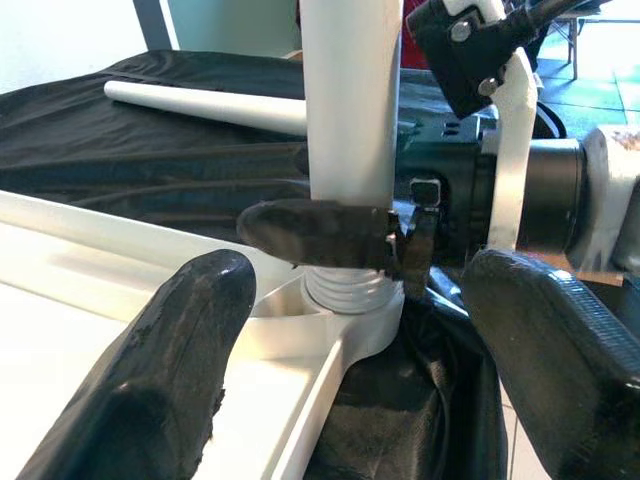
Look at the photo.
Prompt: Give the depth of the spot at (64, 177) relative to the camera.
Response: approx. 14.7 inches

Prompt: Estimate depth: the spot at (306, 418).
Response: approx. 6.0 inches

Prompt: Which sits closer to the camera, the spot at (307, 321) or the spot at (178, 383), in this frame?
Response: the spot at (178, 383)

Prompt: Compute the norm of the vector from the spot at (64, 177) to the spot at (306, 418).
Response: approx. 13.7 inches

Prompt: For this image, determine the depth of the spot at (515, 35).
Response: approx. 5.2 inches

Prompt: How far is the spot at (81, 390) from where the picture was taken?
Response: approx. 2.3 inches

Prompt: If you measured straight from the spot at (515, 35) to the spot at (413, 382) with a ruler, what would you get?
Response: approx. 6.0 inches

